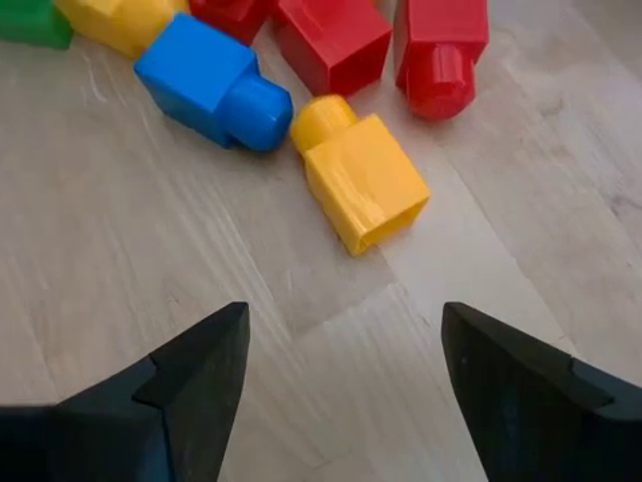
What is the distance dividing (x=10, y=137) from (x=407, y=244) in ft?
0.608

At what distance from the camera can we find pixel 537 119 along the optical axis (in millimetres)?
195

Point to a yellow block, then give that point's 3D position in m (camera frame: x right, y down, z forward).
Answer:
[363,174], at (0.015, -0.023, 0.155)

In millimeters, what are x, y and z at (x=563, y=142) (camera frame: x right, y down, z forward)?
(106, -43, 192)

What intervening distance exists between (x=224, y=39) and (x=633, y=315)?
19.4 cm

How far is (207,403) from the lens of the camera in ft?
0.242

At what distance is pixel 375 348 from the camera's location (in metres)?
0.170

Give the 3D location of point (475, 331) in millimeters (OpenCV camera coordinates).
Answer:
(31, 18, 89)

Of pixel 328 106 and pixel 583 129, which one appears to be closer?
pixel 328 106

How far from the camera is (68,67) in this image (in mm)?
201

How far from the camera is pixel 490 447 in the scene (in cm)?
8.4

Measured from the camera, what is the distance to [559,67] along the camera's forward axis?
0.660ft

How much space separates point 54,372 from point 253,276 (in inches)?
3.46

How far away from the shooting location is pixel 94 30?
18.9 cm

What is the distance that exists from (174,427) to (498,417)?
0.189ft

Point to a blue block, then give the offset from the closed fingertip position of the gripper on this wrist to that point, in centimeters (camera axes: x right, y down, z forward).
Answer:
(209, 87), offset (-4.9, -7.8, 5.4)

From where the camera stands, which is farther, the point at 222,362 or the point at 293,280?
the point at 293,280

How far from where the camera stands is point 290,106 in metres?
0.173
